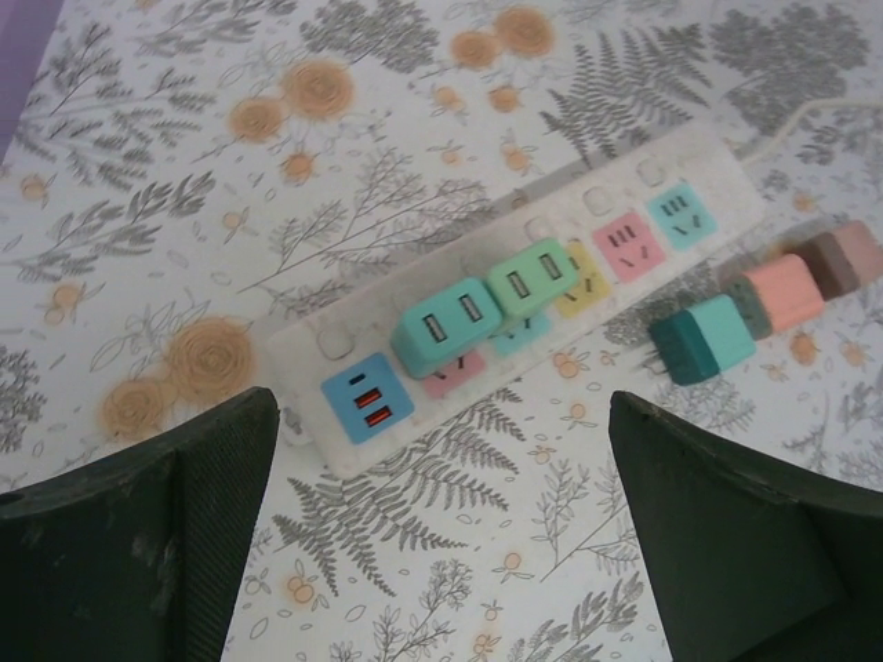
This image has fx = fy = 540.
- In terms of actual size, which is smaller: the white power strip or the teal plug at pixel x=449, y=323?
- The teal plug
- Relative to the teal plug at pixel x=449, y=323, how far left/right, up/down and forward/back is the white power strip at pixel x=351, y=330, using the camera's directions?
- Left by 4.7cm, down by 0.3cm, forward by 3.8cm
